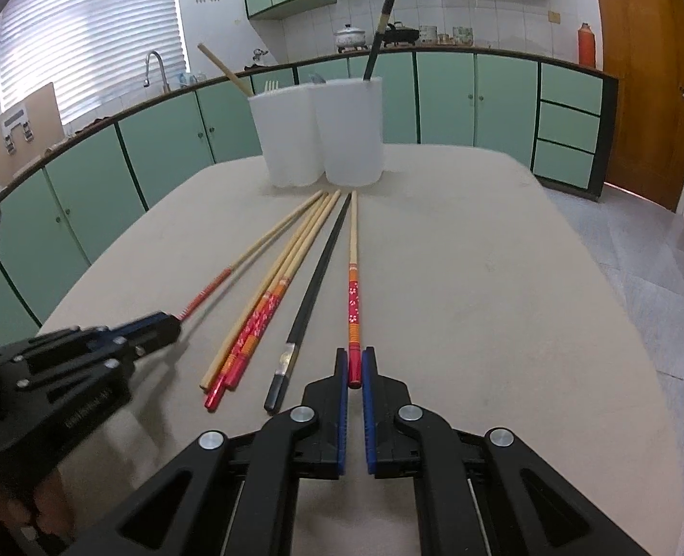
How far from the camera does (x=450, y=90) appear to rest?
137.7 cm

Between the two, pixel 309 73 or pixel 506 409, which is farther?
pixel 309 73

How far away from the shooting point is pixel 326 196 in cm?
31.5

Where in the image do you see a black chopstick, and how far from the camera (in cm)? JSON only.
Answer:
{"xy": [316, 284], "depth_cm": 19.9}

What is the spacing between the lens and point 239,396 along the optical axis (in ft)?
0.462

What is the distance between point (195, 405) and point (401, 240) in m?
0.187

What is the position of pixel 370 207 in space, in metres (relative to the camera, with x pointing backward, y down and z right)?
(-0.281, -0.068, 0.028)

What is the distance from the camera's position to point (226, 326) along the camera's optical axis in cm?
18.3

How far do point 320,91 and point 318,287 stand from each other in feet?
0.676

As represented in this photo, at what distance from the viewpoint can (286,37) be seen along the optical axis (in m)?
2.134

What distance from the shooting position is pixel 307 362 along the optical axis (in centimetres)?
15.4

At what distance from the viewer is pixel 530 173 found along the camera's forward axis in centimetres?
32.2

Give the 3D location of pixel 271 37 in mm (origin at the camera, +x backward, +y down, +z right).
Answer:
(-2023, -2258, -691)

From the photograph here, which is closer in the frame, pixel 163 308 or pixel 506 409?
pixel 506 409

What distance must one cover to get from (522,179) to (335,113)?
236 mm

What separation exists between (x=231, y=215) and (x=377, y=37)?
24.4 cm

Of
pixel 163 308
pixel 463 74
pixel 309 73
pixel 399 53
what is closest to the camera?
pixel 163 308

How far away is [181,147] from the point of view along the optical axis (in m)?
1.339
